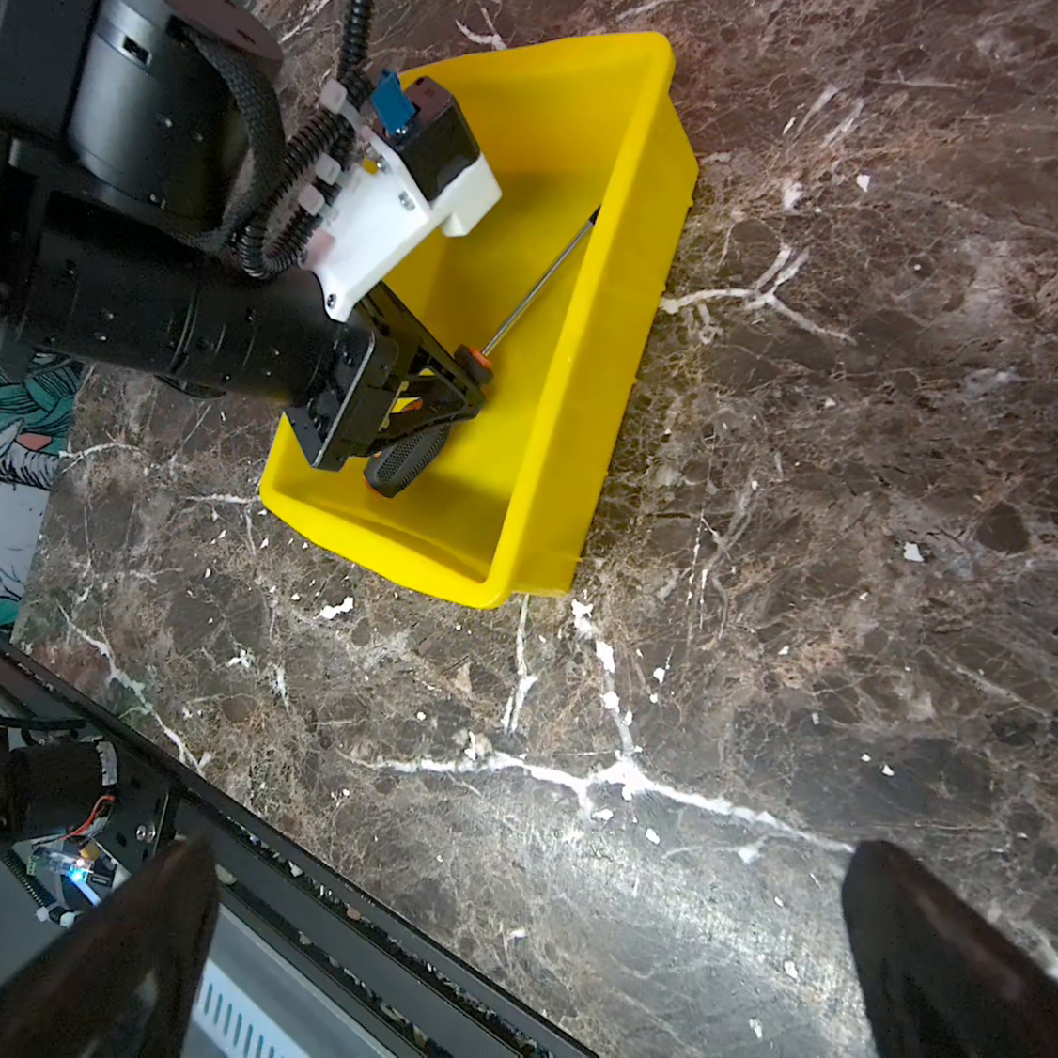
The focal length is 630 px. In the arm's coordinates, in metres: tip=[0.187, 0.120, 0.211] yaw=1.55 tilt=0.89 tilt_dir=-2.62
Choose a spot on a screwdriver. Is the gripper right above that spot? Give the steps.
Screwdriver: pixel (536, 293)
Where the gripper would land: (781, 755)
Error right in the image ≈ -0.108 m
Error up in the image ≈ 0.232 m
Image right, in the arm's axes = (cos(yaw), sin(yaw)) = (cos(1.55), sin(1.55)) = (0.021, 1.000)
Image up, in the arm's axes = (-sin(yaw), cos(yaw)) = (-1.000, 0.021)
Move = error right × image right + error up × image up = -0.108 × (0.021, 1.000) + 0.232 × (-1.000, 0.021) = (-0.234, -0.103) m
Goal = tip + move = (0.187, 0.120) + (-0.234, -0.103) = (-0.047, 0.017) m
Length of the move = √((-0.234)² + (-0.103)²) = 0.256 m
Lined up (within 0.02 m)? 0.256 ≥ 0.02, so no
